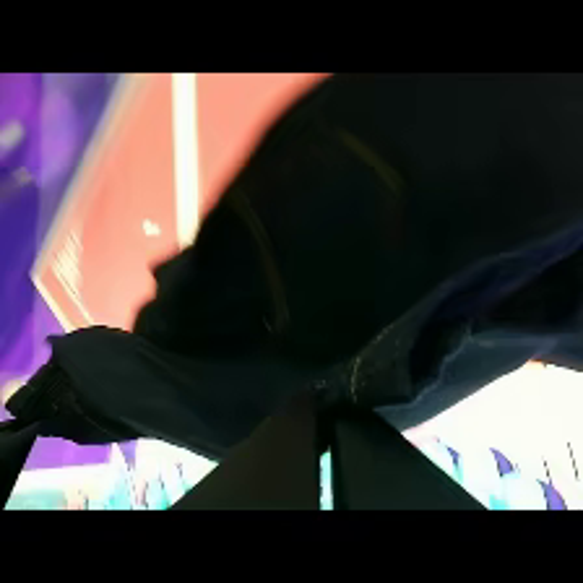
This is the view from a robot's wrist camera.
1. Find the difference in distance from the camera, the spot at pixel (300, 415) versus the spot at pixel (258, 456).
2.1 cm.
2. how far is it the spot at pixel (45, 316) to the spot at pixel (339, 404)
60.7 cm.
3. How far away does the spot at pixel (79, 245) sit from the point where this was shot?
66.4 cm.
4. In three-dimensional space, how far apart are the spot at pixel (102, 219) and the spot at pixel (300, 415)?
54.9 cm.
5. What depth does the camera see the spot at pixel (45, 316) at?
69.0 cm.
